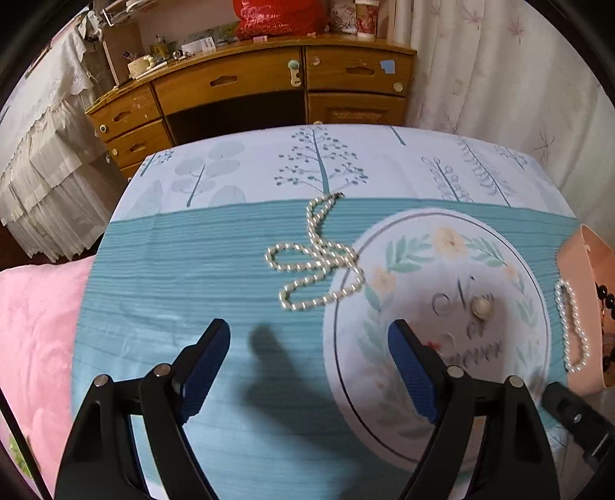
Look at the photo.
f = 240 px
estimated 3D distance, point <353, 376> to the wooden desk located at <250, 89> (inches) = 30.6
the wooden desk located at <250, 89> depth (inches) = 22.8
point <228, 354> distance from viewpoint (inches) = 5.2
